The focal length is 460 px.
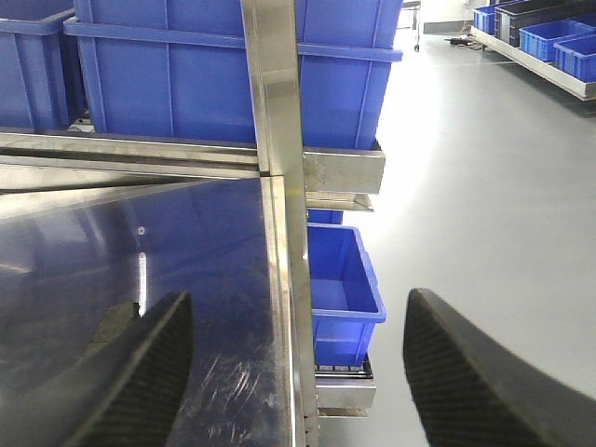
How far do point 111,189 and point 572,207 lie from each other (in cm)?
193.8

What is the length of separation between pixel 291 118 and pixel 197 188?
0.159m

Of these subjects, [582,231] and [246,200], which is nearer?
[246,200]

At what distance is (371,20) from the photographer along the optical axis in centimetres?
65.7

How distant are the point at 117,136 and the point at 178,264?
0.291 m

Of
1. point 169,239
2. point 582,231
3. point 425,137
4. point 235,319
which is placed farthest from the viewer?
point 425,137

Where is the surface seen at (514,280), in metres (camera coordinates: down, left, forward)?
(0.242, -0.744, 1.592)

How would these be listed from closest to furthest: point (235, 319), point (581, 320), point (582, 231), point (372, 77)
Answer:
point (235, 319) → point (372, 77) → point (581, 320) → point (582, 231)

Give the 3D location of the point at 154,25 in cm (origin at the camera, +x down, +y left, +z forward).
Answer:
(-25.4, 19.6, 64.0)

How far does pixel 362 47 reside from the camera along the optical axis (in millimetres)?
662

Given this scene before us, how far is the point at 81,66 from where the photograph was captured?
0.676m

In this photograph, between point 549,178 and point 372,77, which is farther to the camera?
point 549,178

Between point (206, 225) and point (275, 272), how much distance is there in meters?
0.128

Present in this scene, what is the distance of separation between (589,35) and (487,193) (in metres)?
1.685

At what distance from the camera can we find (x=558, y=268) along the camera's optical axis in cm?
163.2

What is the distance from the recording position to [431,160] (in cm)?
241.2

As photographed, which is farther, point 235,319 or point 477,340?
point 235,319

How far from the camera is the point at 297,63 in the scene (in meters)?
0.579

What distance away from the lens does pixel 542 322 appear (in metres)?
1.425

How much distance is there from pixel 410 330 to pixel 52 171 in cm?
65.9

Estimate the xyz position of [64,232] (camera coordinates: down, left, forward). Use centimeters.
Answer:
(2.7, 27.6, 55.5)

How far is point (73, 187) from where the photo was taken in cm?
66.8

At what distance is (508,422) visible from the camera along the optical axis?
6.9 centimetres
